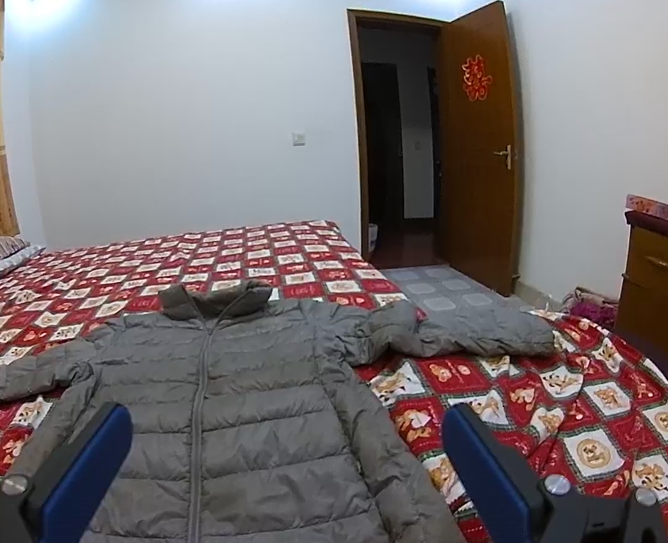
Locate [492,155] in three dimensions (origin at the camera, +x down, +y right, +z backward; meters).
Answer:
(-0.805, 1.105, -2.322)

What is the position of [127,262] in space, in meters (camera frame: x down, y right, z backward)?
(-0.045, -0.750, -1.216)

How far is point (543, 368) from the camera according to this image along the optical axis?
0.495 m

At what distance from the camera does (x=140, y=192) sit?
233.4 centimetres

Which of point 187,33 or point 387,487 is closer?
point 387,487

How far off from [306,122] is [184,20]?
1.199 metres

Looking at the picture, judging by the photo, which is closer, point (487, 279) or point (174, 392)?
point (174, 392)

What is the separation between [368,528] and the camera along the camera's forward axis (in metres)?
0.277

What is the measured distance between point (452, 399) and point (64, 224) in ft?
9.301

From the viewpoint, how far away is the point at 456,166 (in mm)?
2776

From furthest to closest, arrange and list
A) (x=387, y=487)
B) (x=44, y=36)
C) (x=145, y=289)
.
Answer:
(x=44, y=36) > (x=145, y=289) > (x=387, y=487)

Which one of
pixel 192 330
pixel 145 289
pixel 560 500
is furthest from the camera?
pixel 145 289

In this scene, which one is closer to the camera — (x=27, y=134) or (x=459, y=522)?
(x=459, y=522)

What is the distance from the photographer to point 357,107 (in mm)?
2549

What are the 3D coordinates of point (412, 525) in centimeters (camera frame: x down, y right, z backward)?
(21.2, 7.5, -25.9)

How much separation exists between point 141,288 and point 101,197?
186.3cm

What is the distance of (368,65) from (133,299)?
3.121 m

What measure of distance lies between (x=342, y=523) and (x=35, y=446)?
1.171 feet

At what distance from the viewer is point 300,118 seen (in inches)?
97.52

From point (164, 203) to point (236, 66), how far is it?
3.616ft

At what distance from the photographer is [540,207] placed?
2.038 metres

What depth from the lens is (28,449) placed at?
0.285m

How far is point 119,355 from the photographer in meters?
0.531
